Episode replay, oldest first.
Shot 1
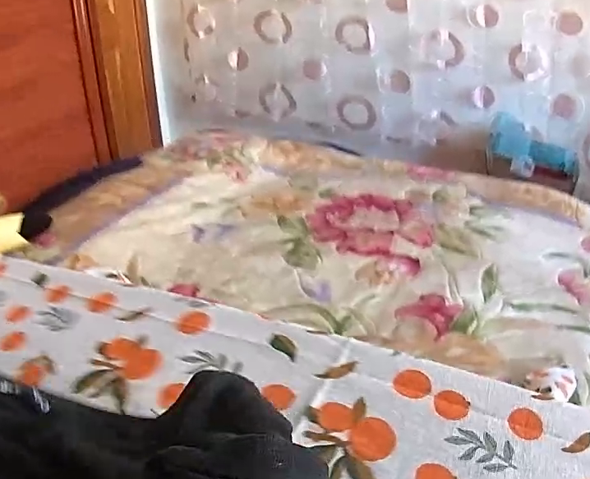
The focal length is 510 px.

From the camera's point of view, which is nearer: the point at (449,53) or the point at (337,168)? the point at (337,168)
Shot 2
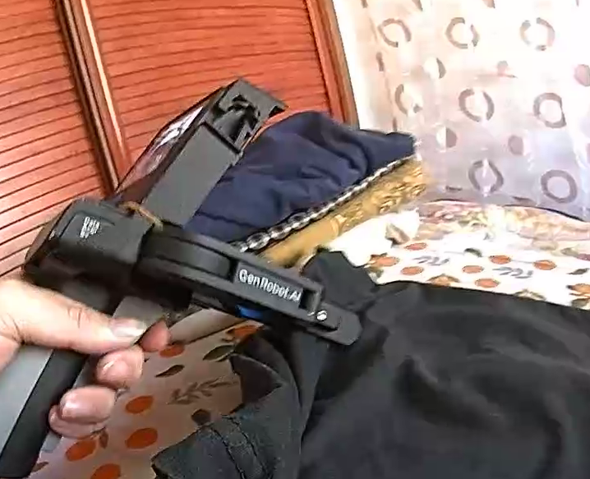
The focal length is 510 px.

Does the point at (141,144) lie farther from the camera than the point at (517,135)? no
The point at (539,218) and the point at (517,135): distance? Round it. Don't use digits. eighty-one centimetres
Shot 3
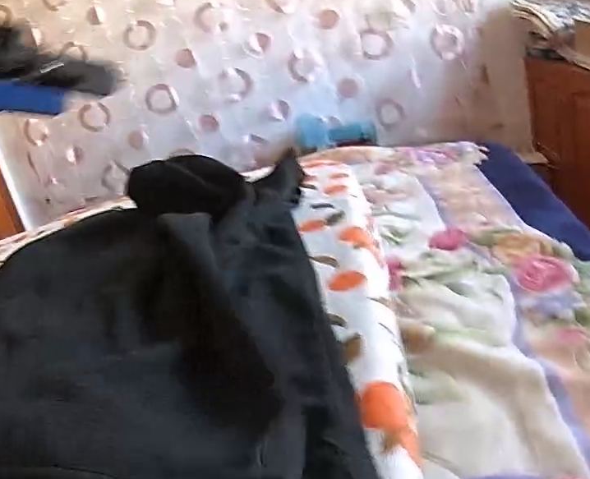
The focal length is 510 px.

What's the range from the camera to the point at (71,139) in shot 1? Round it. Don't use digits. one hundred sixteen centimetres
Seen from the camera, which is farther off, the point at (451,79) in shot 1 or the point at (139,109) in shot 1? the point at (139,109) in shot 1
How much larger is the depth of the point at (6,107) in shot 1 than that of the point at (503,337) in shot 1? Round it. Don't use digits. twenty-eight centimetres
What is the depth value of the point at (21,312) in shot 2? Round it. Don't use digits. fourteen centimetres
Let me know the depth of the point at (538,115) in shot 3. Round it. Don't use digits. one hundred ninety-four centimetres
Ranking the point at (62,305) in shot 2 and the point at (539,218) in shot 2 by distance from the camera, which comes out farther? the point at (539,218) in shot 2
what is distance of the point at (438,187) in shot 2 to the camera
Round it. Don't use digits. two hundred twenty-five centimetres
